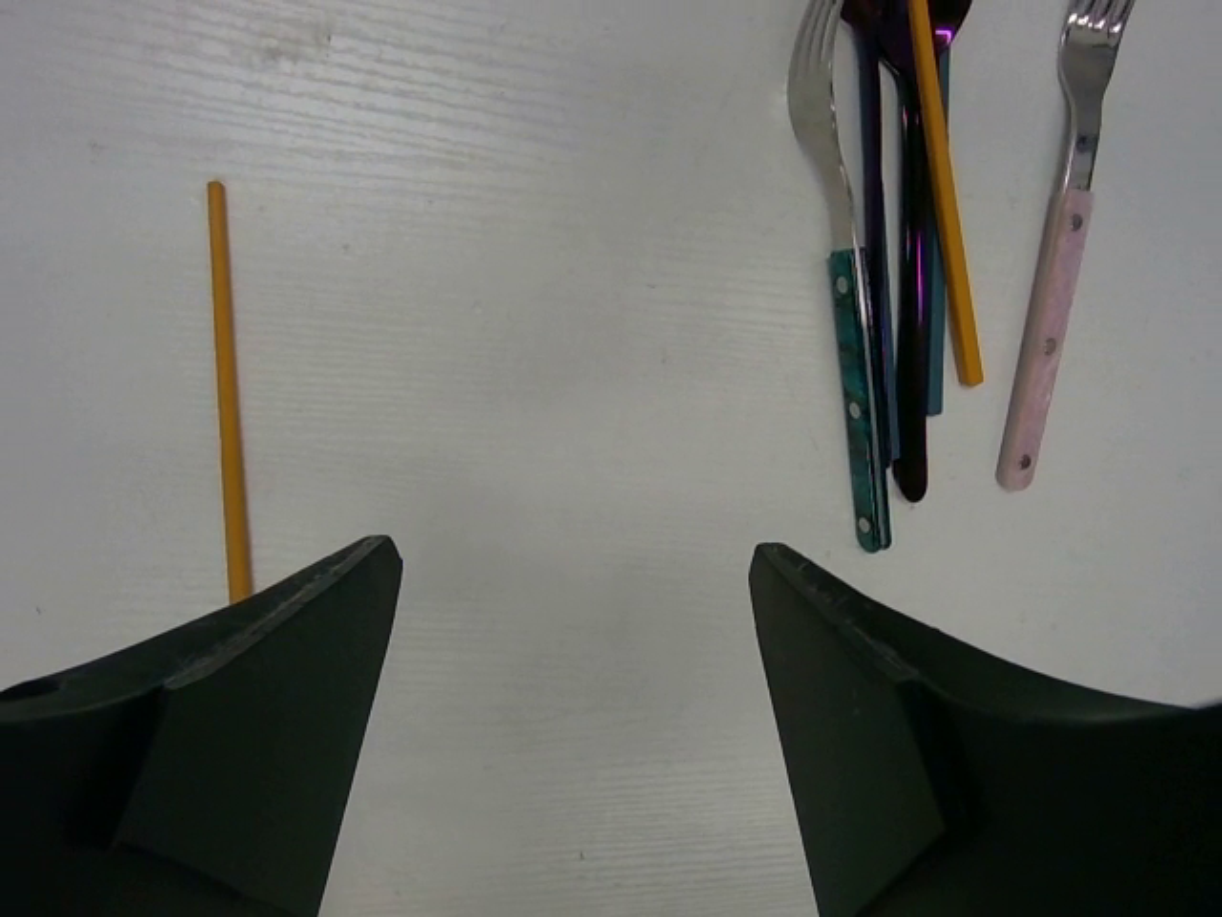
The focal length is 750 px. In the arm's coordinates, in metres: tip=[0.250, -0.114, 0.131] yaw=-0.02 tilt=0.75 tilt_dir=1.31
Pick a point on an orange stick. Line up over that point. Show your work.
Orange stick: at (226, 383)
Going straight down, the gripper lands at: (515, 466)
Error right in the picture ≈ -0.093 m
Error up in the picture ≈ 0.030 m
Picture right, in the arm's axes = (cos(yaw), sin(yaw)) = (cos(-0.02), sin(-0.02)) = (1.000, -0.020)
Picture up, in the arm's axes = (-sin(yaw), cos(yaw)) = (0.020, 1.000)
Move = error right × picture right + error up × picture up = -0.093 × (1.000, -0.020) + 0.030 × (0.020, 1.000) = (-0.092, 0.032) m
Goal = tip + move = (0.250, -0.114) + (-0.092, 0.032) = (0.158, -0.082) m
Distance to move = √((-0.092)² + 0.032²) = 0.097 m
Lined up before moving (within 0.02 m)? 0.097 ≥ 0.02, so no
